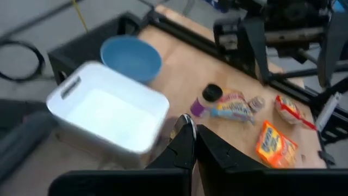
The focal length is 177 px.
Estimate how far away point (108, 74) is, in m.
0.37
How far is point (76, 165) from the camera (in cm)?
32.4
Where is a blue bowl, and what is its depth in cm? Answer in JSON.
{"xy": [130, 58], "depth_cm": 48.4}
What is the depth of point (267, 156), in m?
0.44
